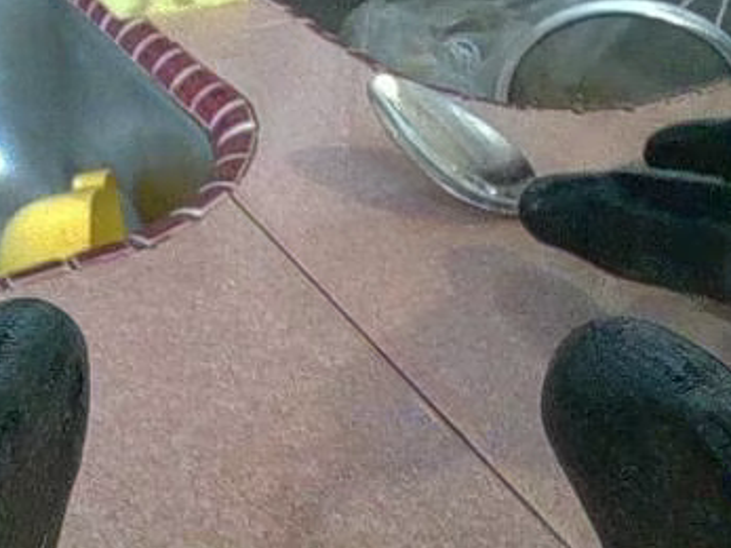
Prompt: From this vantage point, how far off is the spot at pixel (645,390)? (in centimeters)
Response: About 8.9 cm.

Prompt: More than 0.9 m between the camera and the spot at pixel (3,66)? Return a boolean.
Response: false

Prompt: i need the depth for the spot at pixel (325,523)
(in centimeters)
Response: It's roughly 17.4 cm from the lens.

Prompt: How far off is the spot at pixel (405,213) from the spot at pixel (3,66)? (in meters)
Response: The distance is about 0.317 m.

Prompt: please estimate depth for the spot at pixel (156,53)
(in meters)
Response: Roughly 0.363 m.

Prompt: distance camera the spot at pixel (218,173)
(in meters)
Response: Looks like 0.284 m.

